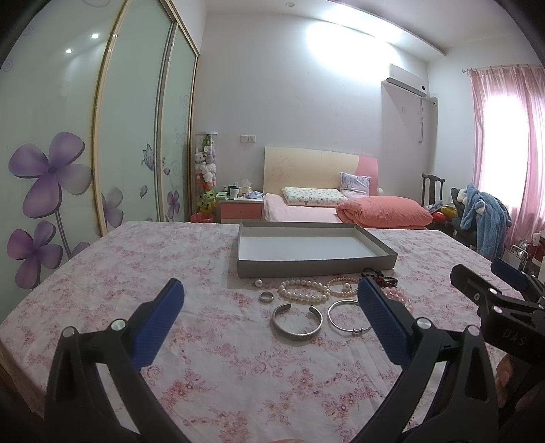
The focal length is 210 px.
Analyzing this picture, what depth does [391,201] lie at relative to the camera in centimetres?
145.3

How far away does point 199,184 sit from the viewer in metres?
2.21

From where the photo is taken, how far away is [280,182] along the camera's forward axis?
240.9 cm

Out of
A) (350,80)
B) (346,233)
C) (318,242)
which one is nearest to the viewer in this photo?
(318,242)

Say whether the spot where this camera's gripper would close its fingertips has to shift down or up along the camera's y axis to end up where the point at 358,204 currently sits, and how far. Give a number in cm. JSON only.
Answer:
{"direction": "up", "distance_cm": 16.6}

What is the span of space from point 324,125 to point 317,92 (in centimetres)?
45.3

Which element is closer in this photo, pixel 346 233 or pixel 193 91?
pixel 346 233

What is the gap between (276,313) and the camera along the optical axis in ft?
0.88

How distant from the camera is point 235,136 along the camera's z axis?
2.27m

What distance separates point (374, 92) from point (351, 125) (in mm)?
673

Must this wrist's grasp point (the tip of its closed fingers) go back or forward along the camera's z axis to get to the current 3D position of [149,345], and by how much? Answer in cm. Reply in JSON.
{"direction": "back", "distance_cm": 6.8}

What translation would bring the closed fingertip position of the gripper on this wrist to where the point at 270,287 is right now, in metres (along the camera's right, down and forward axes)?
(-0.001, 0.072, 0.201)

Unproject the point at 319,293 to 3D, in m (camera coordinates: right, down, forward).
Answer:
(0.077, 0.115, 0.320)

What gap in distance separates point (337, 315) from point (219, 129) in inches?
94.85

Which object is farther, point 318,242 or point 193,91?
point 193,91

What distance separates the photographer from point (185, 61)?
1.57 m

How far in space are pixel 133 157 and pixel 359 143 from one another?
8.225ft

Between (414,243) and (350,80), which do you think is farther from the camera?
(350,80)

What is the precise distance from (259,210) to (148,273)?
1.87m

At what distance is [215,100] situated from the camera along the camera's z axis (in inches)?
83.03

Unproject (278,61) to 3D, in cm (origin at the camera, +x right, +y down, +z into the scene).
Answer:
(8.1, -196.8, 201.6)

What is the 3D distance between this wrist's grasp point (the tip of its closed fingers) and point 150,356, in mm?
87

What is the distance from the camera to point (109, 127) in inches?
30.51

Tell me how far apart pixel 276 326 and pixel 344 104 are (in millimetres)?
2744

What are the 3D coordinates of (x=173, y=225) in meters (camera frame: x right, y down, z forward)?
(-0.289, 0.010, 0.571)

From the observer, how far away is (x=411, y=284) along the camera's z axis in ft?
1.09

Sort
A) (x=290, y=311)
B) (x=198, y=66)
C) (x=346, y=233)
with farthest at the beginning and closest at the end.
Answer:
(x=198, y=66) > (x=346, y=233) > (x=290, y=311)
